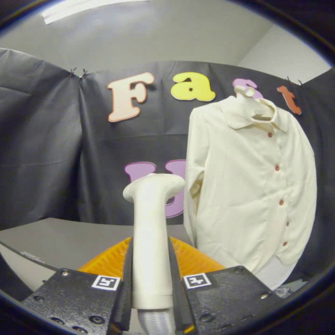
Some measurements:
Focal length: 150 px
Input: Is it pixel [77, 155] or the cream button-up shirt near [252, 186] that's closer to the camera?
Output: the cream button-up shirt near [252, 186]
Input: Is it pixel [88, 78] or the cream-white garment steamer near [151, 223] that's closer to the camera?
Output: the cream-white garment steamer near [151, 223]
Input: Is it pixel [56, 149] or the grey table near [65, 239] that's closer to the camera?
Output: the grey table near [65, 239]
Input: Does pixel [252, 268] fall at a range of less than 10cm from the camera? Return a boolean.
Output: false
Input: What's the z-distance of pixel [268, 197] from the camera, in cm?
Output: approx. 31.3cm
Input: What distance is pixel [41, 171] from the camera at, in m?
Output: approx. 0.459m
